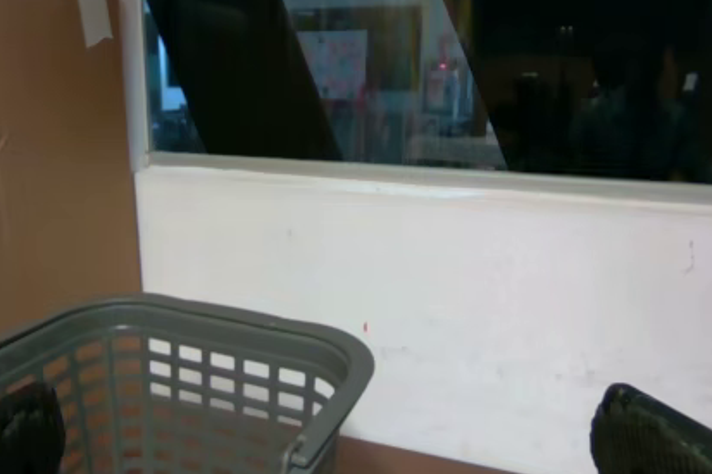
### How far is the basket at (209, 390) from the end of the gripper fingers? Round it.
roughly 0.45 m

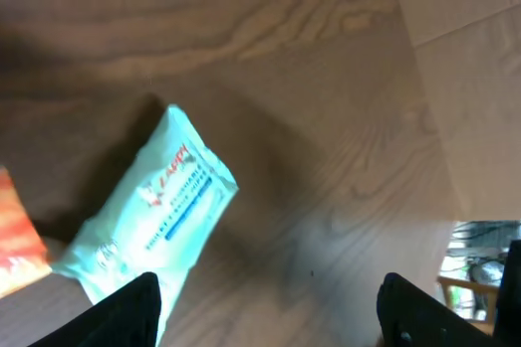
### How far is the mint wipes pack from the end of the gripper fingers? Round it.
roughly 0.10 m

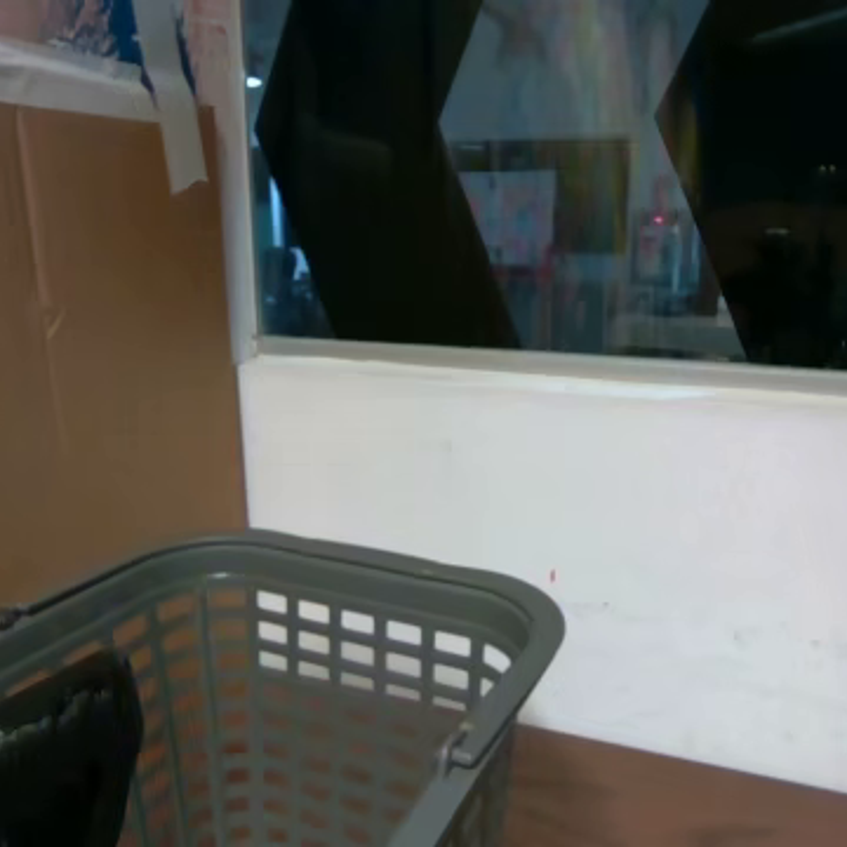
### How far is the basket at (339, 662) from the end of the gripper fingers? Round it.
roughly 0.45 m

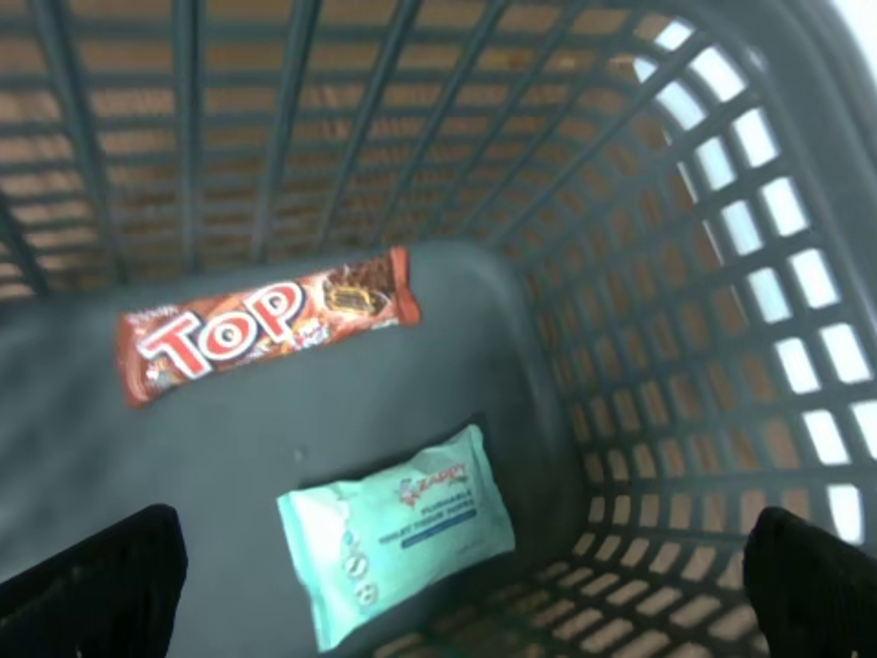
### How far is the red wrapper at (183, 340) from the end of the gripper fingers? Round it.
roughly 0.27 m

